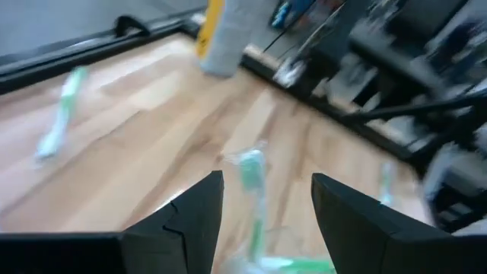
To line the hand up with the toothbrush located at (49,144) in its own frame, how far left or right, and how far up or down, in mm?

Move the gripper 238 mm to the left and 47 mm down.

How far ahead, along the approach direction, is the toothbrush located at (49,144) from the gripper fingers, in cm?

16.6 cm forward.

